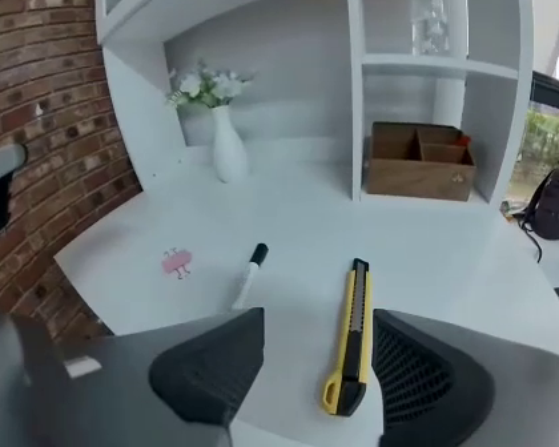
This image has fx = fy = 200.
Question: What's the z-distance of the yellow utility knife @ (352, 335) from the camera? [cm]
Answer: 16.0

Question: Going by depth from the camera, is the point at (434, 119) the nearer one relative to the point at (280, 89)?
Answer: yes

Question: What is the range offset of the point at (200, 73) behind the point at (438, 51)? [cm]
Answer: 20.4

Question: Say whether the point at (277, 61) is located less than 30 cm from the camera that shot this.
Answer: no

Question: distance from camera to the point at (368, 109)? [cm]
Answer: 51.4

Question: depth of the point at (454, 228)
[cm]
Answer: 24.5

